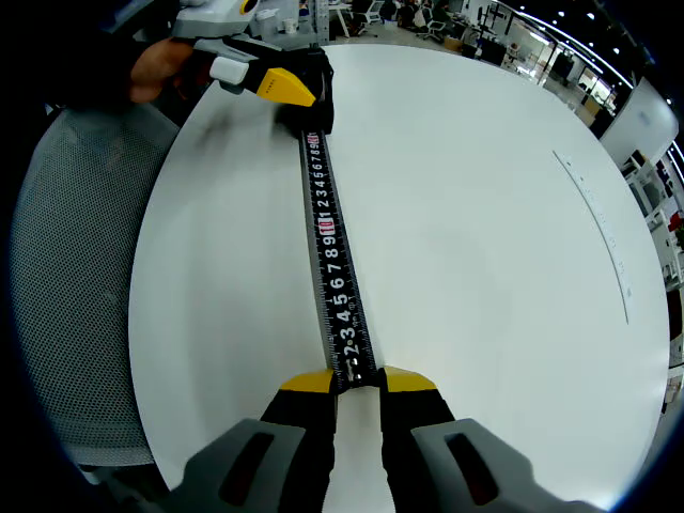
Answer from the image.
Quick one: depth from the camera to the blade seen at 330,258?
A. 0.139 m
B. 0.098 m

A

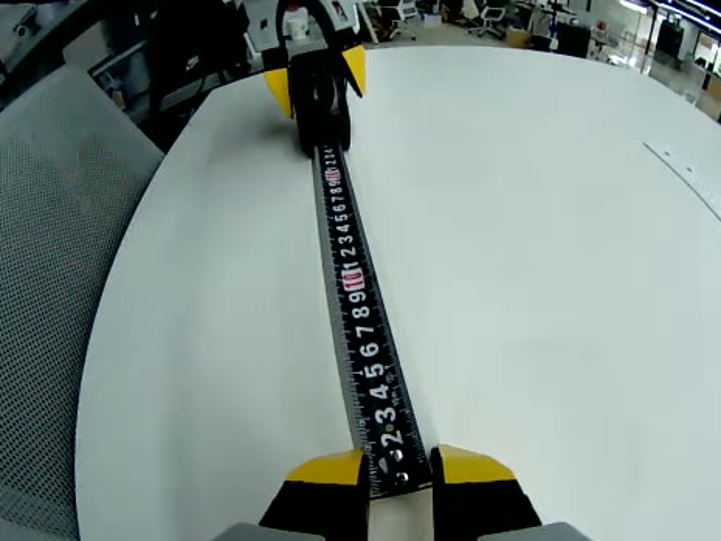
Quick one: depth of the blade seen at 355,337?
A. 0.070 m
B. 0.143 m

B

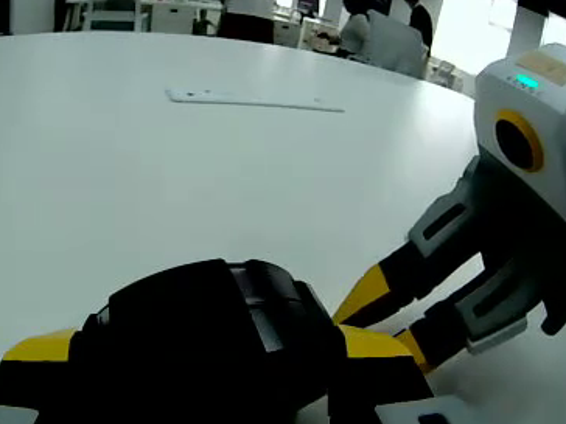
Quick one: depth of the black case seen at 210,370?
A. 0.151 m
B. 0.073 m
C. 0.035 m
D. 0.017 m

B

